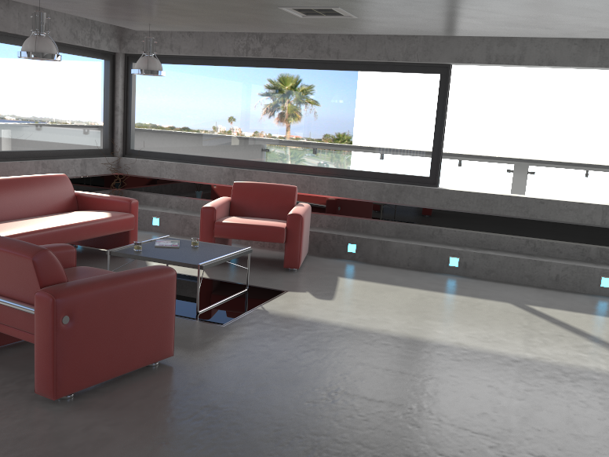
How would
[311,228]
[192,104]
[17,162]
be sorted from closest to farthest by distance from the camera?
[17,162] → [311,228] → [192,104]

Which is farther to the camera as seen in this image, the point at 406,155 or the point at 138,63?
the point at 406,155

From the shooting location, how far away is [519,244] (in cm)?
841

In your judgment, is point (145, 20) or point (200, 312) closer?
point (200, 312)

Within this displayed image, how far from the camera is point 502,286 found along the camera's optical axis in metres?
7.86

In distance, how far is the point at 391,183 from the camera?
8.95 m

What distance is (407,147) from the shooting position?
894 centimetres

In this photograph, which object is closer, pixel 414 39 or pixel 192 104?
pixel 414 39

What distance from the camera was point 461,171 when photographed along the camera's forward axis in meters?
11.0

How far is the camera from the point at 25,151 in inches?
339

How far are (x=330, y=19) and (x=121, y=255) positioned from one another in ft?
9.73

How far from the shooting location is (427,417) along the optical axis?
13.6ft

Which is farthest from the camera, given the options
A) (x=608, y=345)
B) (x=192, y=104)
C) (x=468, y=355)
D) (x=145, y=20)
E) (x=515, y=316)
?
(x=192, y=104)

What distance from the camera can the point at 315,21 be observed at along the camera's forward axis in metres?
6.93

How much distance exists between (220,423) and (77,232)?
376 centimetres

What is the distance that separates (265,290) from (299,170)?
2892 mm

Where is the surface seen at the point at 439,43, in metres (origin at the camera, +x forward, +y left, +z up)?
(8.47, -1.60, 2.20)

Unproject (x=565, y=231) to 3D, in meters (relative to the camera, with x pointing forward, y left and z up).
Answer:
(8.22, -3.03, -0.04)

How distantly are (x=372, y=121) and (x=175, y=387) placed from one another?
5.58m

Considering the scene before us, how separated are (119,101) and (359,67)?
361 cm

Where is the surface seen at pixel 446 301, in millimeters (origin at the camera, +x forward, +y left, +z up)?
(7016, -1419, -730)

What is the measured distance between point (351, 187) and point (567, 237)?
266 centimetres

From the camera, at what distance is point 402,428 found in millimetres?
3964
